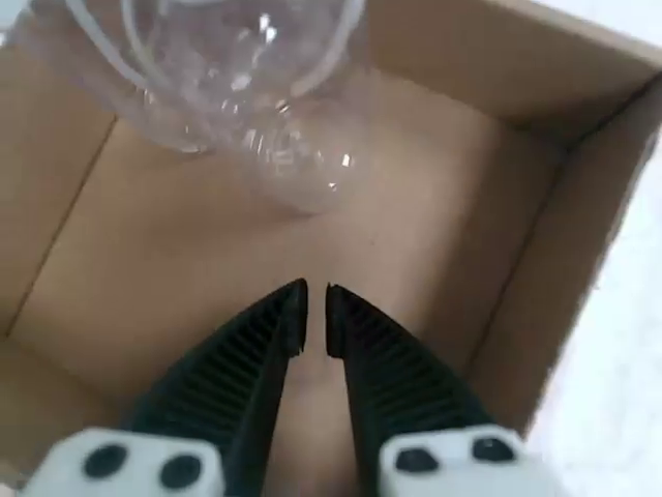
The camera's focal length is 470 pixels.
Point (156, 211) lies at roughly 170 mm from the camera.
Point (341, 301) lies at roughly 128 mm from the camera.
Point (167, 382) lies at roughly 95 mm from the camera.
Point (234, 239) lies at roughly 165 mm from the camera.
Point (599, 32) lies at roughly 107 mm from the camera.
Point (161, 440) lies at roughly 78 mm from the camera.
